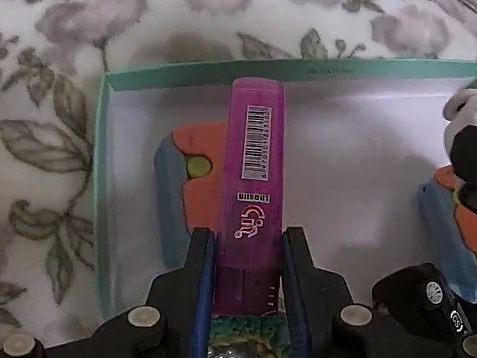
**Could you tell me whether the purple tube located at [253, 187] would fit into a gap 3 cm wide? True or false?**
true

